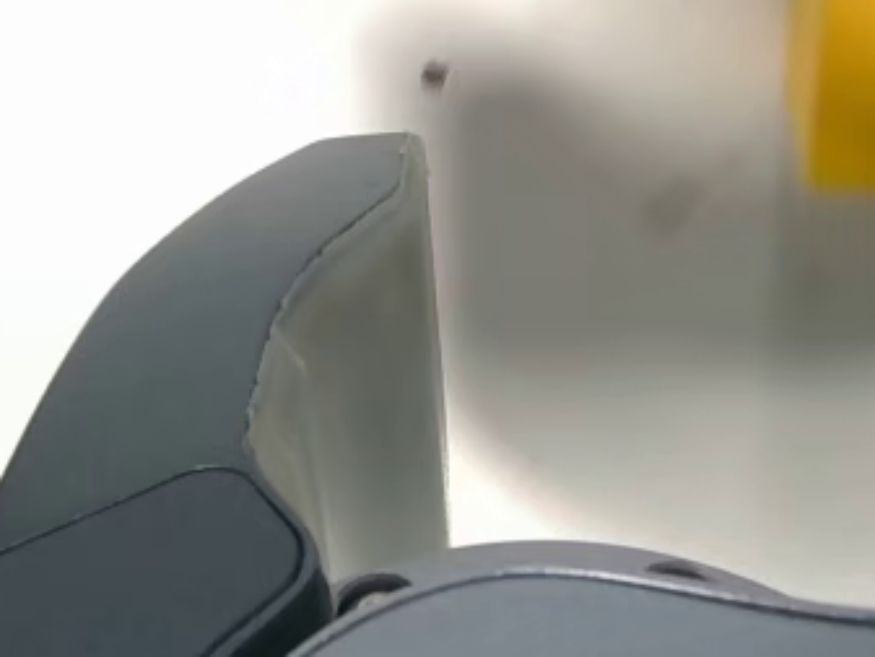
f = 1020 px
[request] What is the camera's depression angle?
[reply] 54°.
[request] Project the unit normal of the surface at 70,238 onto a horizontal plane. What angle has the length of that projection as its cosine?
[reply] 90°.
